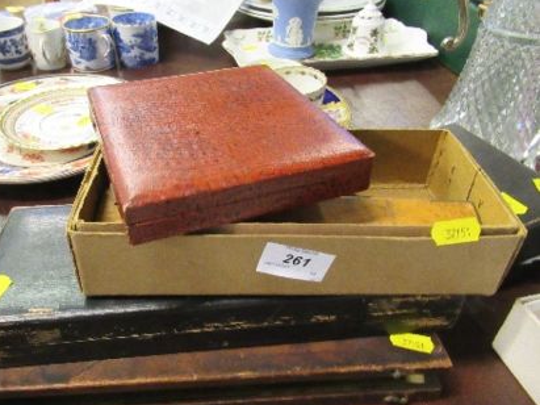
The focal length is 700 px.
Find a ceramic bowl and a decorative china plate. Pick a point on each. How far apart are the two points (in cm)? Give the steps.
Ceramic bowl: pixel (305, 80), depth: about 62.4 cm
Decorative china plate: pixel (333, 45), depth: about 79.7 cm
Difference across the image: about 8.7 cm
Depth difference = 79.7 - 62.4 = 17.3 cm
Total distance = sqrt(difference across the image^2 + depth difference^2) = sqrt(8.7^2 + 17.3^2) = 19.4 cm
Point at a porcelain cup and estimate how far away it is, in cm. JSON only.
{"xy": [294, 15], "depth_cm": 73.8}
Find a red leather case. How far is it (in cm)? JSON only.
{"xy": [220, 150], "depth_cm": 42.1}
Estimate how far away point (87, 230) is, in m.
0.41
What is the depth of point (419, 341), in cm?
45.6
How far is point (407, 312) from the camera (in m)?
0.45
